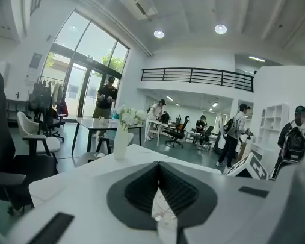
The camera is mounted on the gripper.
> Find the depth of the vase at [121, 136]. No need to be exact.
I'd estimate 46 cm.
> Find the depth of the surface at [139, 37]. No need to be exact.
I'd estimate 393 cm.
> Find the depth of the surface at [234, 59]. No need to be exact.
I'd estimate 282 cm.
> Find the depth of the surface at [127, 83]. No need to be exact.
I'd estimate 463 cm.
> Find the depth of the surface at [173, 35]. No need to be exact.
I'd estimate 388 cm.
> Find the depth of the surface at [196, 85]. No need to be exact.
I'd estimate 370 cm.
